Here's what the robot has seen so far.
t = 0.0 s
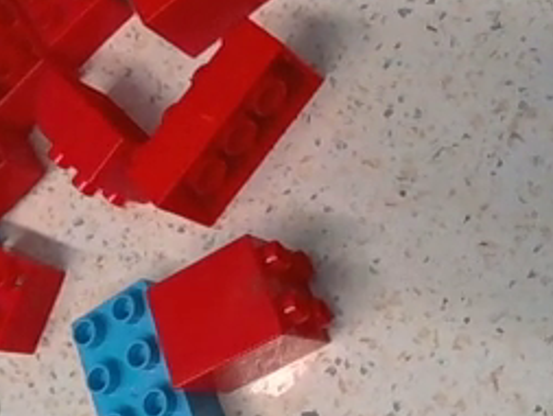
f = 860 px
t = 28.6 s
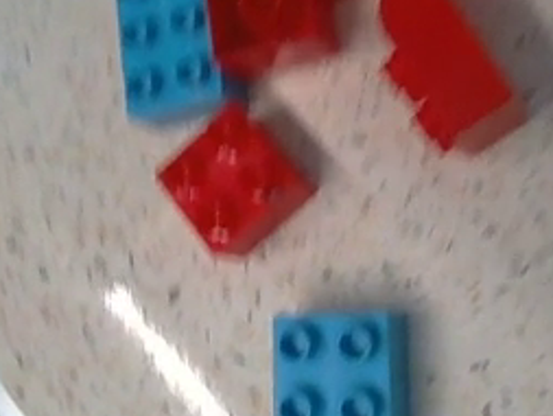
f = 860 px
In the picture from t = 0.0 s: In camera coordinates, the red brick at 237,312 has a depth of 24.1 cm.
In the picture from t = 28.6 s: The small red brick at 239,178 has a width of 3.4 cm.
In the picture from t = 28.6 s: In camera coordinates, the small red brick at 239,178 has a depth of 23.4 cm.
